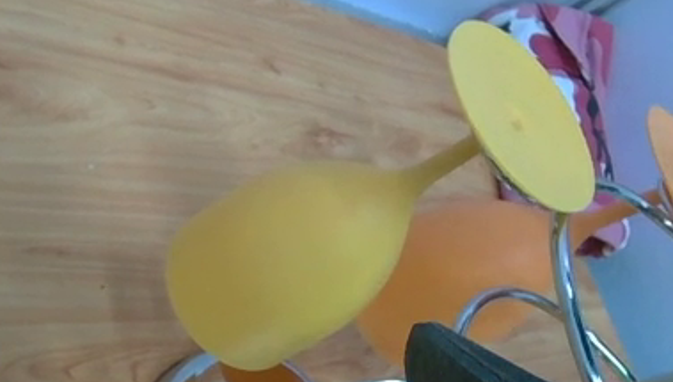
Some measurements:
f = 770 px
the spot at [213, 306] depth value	32cm
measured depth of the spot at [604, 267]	92cm
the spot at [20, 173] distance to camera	41cm
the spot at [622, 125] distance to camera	93cm
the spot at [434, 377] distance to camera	14cm
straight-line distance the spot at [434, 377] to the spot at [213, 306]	20cm
